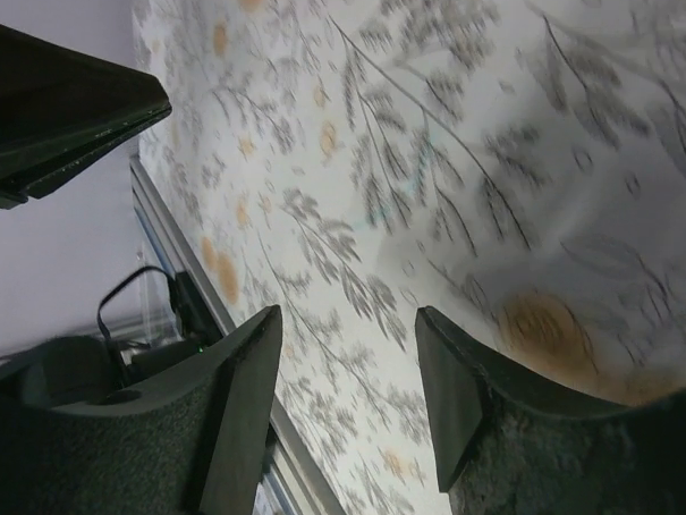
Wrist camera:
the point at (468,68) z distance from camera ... 5 in
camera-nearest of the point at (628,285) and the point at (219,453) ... the point at (219,453)
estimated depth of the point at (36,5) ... 16 in
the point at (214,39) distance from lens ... 11 in
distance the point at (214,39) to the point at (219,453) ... 10 in
